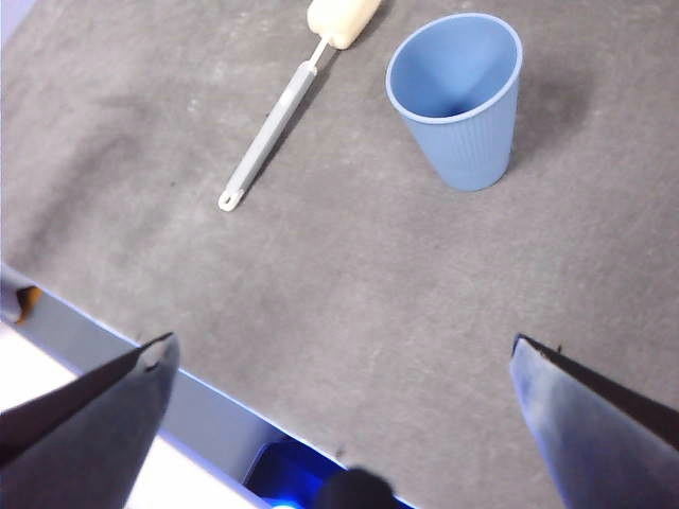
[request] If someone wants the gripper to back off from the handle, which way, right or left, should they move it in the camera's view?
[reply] right
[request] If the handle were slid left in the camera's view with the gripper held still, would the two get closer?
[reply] no
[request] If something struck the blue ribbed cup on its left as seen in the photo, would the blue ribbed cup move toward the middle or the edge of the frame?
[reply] the edge
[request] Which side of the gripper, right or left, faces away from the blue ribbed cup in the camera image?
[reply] left
